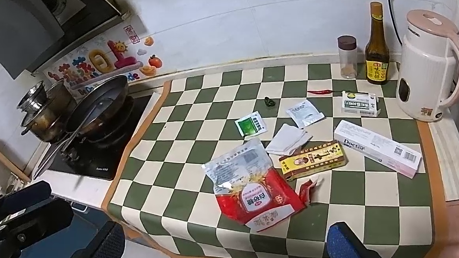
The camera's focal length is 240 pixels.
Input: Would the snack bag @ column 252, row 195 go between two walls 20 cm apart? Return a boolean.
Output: true
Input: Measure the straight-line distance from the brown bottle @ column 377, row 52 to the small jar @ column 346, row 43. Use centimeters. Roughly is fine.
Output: 9
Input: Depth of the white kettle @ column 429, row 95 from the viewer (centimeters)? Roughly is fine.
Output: 39
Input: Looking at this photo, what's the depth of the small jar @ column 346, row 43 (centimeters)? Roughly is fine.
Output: 54
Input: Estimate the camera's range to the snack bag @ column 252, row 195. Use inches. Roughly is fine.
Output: 20
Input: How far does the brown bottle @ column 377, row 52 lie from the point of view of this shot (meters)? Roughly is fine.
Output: 0.50
